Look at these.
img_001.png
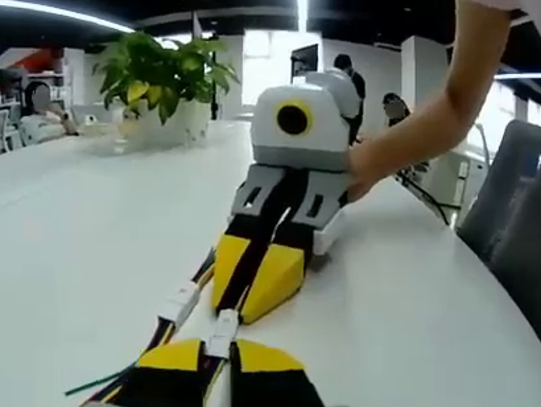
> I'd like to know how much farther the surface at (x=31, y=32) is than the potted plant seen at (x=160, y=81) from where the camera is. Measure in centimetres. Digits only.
247.8
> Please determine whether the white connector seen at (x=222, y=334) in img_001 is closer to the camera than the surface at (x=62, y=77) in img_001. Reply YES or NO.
YES
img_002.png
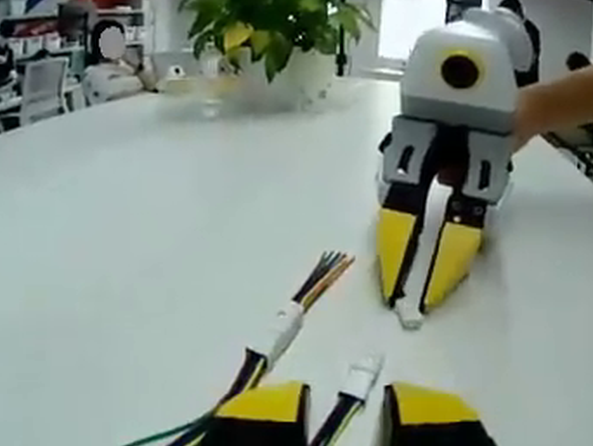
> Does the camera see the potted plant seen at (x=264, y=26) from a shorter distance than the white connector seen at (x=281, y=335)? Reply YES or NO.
NO
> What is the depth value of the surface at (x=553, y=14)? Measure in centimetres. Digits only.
369.3
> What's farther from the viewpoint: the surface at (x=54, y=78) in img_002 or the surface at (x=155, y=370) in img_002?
surface at (x=54, y=78) in img_002
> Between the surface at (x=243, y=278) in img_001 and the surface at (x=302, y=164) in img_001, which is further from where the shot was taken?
surface at (x=302, y=164) in img_001
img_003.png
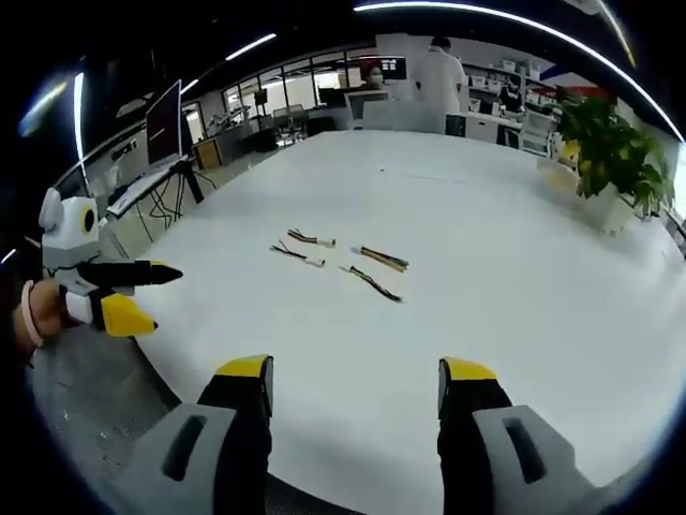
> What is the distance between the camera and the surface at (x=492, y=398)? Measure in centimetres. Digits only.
6.3
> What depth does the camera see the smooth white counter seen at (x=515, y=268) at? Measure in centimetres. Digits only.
25.4
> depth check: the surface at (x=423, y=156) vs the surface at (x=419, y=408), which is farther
surface at (x=423, y=156)
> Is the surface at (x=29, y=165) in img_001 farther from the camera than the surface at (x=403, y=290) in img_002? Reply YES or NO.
YES
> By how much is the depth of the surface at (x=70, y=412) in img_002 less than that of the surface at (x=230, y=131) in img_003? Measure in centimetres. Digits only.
360.2
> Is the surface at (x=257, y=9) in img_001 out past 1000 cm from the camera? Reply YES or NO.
NO
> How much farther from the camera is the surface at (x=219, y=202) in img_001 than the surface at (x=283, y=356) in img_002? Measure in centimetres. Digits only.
17.5
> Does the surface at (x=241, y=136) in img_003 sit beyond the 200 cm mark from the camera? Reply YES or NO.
YES
